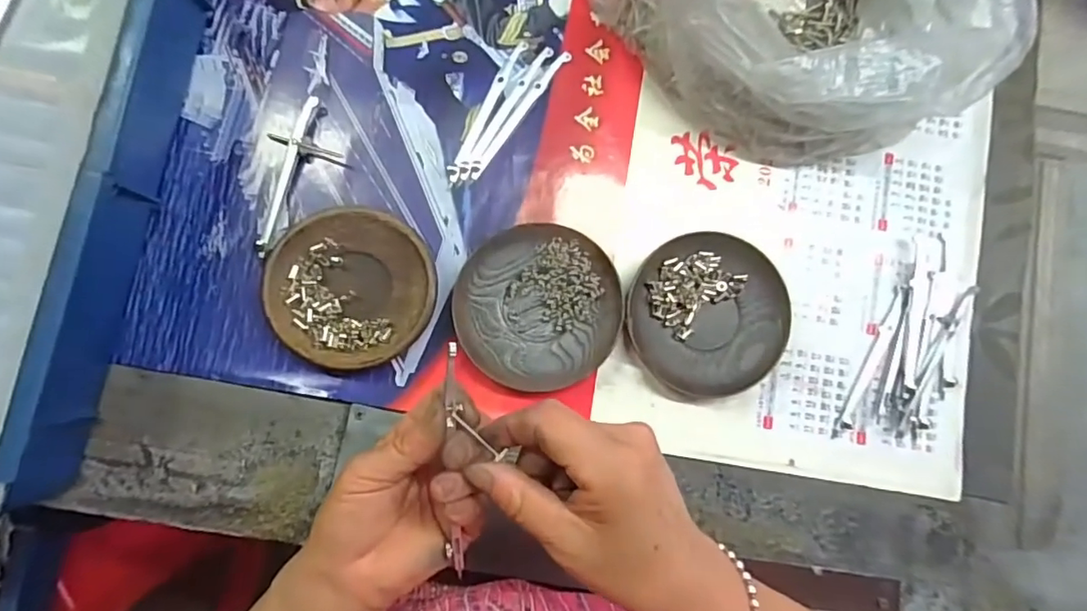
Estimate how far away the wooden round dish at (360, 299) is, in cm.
38.8
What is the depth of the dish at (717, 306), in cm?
40.2
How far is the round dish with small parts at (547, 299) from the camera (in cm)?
39.6
